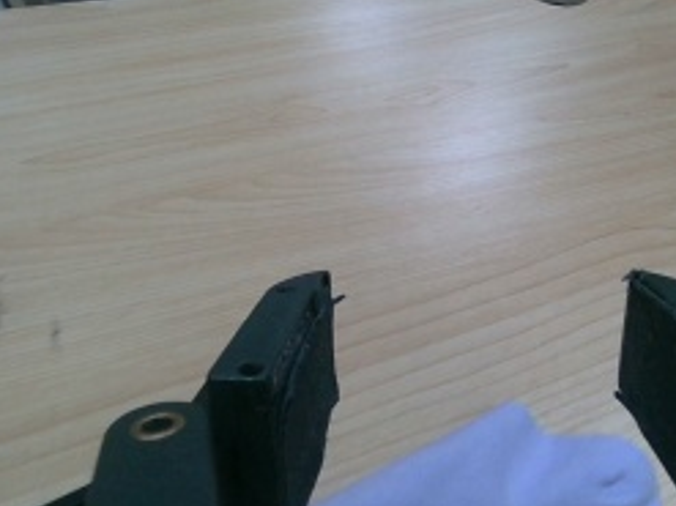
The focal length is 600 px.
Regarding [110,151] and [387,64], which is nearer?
[110,151]

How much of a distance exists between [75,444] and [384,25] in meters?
0.335

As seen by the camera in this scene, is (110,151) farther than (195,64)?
No

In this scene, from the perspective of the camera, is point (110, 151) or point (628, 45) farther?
point (628, 45)

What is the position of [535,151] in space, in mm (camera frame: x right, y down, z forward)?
(110, -56, 321)

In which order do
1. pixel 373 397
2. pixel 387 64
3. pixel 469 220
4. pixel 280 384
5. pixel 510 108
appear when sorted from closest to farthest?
1. pixel 280 384
2. pixel 373 397
3. pixel 469 220
4. pixel 510 108
5. pixel 387 64

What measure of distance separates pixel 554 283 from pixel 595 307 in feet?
0.068

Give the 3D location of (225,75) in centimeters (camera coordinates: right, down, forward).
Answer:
(-6.6, -10.8, 37.9)

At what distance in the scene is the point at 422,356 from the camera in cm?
23.0

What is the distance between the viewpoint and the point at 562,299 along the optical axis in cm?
24.7

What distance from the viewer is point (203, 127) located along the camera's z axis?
340 millimetres

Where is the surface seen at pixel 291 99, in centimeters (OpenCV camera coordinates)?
(-2.5, -8.9, 35.9)

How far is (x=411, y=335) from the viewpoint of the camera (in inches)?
9.32

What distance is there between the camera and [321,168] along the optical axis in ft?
1.028

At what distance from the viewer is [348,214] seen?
288 mm

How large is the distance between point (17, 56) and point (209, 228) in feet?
0.679

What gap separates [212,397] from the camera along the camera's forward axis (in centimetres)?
7.3

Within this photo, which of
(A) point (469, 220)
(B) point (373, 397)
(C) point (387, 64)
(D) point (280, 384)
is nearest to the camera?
(D) point (280, 384)

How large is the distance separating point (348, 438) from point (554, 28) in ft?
1.160

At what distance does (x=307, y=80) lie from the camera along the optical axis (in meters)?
0.375

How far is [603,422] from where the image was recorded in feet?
0.673

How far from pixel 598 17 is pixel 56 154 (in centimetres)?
38.1

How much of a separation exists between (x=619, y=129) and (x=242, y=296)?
0.783 feet
